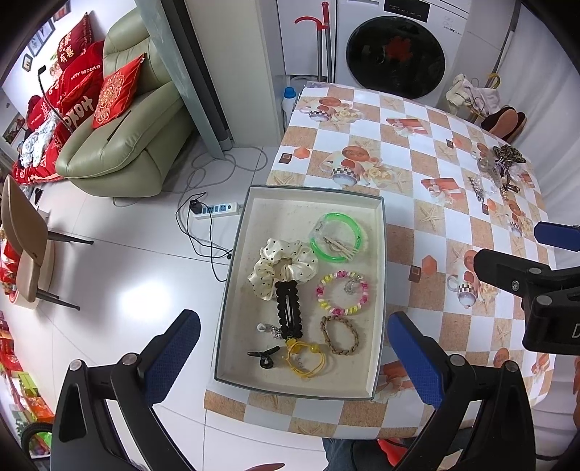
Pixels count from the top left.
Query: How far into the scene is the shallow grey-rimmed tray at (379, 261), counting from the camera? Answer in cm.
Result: about 31.6 cm
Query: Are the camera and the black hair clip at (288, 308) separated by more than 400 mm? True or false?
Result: false
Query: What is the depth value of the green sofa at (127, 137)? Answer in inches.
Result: about 22.7 in
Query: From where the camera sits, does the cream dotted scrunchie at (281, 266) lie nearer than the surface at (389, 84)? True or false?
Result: true
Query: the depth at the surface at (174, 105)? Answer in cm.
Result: about 70.2 cm
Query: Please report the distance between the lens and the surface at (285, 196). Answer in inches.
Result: about 14.0 in
